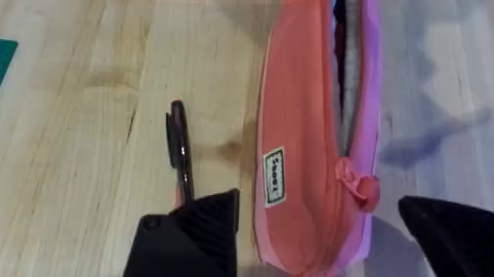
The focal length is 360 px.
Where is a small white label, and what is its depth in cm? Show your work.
Position in the image: (274, 157)
Endpoints: (273, 150), (275, 204)
Span in the image = √((275 − 273)² + (204 − 150)²) = 54 px
Real span ≈ 3.6 cm
Depth = focal length × real span ÷ span in the image = 360 × 3.6 ÷ 54 = 24.0 cm
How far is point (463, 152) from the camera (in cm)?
28.6
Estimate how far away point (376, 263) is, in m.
0.254
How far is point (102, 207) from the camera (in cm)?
26.3
